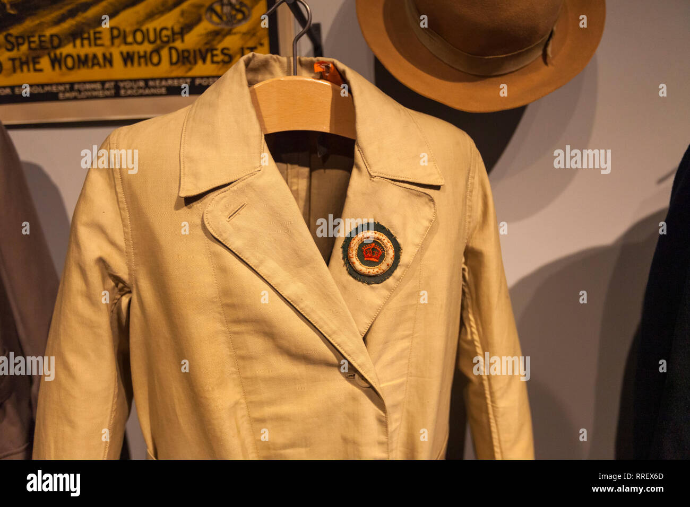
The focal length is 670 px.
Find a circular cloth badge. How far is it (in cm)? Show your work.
Pixel: (370, 253)
Endpoints: (367, 222), (374, 282)
Size in pixels = sqrt((374 - 367)^2 + (282 - 222)^2) = 60 px
Actual size: about 7.0 cm
Distance from the camera = focal length * actual size / size in pixels = 670 * 7.0 / 60 = 78.2 cm
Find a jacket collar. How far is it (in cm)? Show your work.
Pixel: (245, 135)
Endpoints: (183, 127), (423, 135)
Size in pixels = sqrt((423 - 183)^2 + (135 - 127)^2) = 240 px
Actual size: about 27.6 cm
Distance from the camera = focal length * actual size / size in pixels = 670 * 27.6 / 240 = 77.0 cm
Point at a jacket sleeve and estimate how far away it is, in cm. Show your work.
Pixel: (88, 333)
Endpoints: (77, 457), (108, 140)
Size in pixels = sqrt((108 - 77)^2 + (457 - 140)^2) = 319 px
Actual size: about 36.8 cm
Distance from the camera = focal length * actual size / size in pixels = 670 * 36.8 / 319 = 77.3 cm
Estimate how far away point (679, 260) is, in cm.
87.3
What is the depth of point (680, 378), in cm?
78.9
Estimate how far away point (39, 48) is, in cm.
96.5
